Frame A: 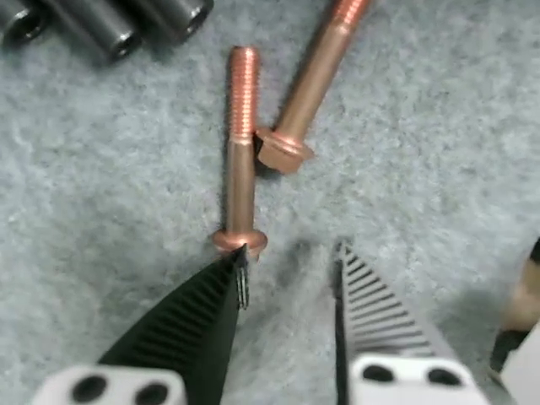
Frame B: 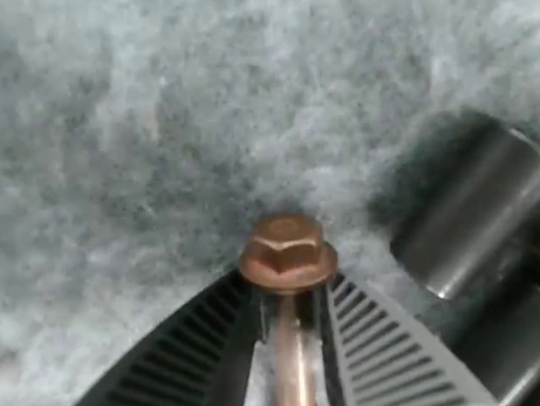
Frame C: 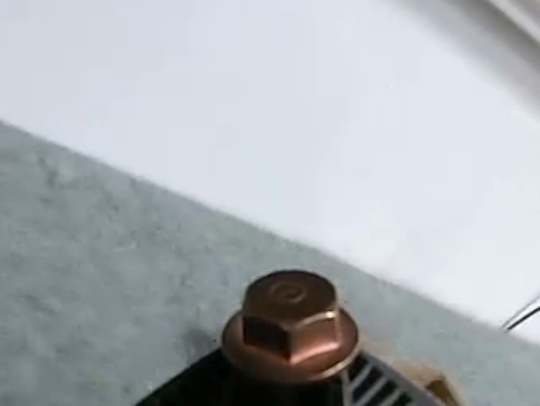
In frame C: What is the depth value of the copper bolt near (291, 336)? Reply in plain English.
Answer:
Depth: 0.112 metres.
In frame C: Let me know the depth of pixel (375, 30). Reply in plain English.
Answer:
Its depth is about 0.515 metres.
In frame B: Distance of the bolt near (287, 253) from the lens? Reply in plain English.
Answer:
0.108 metres from the camera.
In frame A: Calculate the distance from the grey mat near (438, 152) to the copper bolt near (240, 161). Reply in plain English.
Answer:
Straight line: 0.069 metres.
